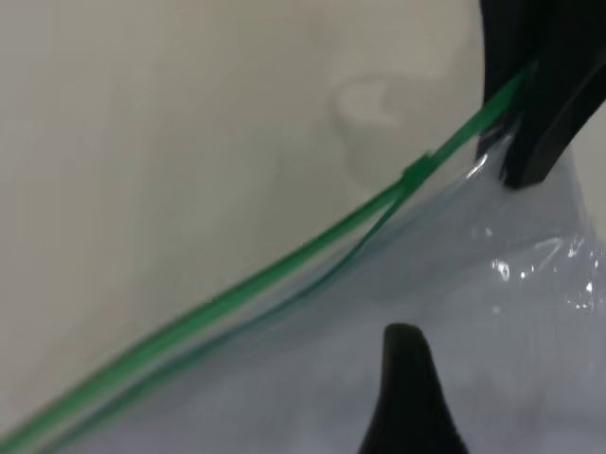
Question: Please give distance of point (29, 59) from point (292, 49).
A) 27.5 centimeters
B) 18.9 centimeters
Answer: B

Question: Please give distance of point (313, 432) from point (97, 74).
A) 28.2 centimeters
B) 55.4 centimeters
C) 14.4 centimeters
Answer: A

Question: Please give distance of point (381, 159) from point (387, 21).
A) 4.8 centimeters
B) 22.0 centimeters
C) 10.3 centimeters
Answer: C

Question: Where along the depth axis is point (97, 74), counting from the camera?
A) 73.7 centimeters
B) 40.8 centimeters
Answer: B

